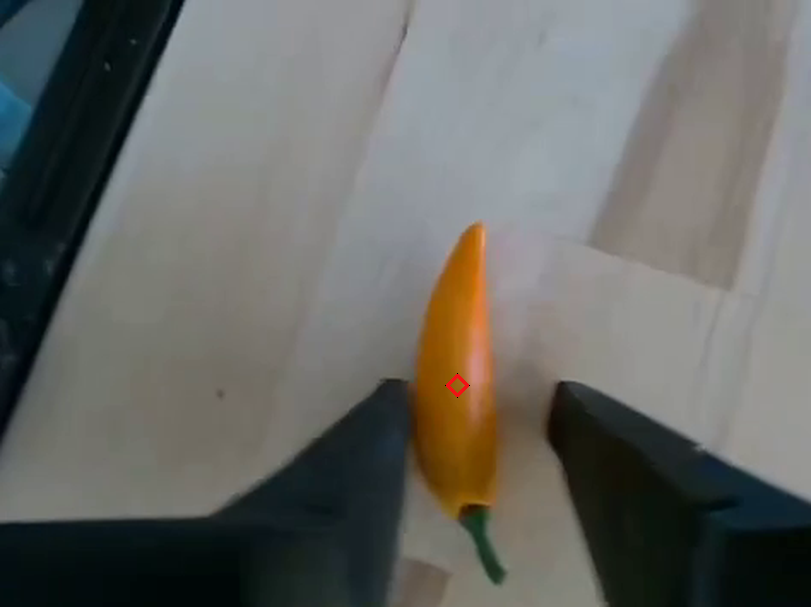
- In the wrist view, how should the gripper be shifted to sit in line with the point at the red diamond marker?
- Shift it 0.3 inches left and 0.5 inches up.
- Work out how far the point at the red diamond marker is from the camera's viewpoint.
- The depth is 3.5 inches.
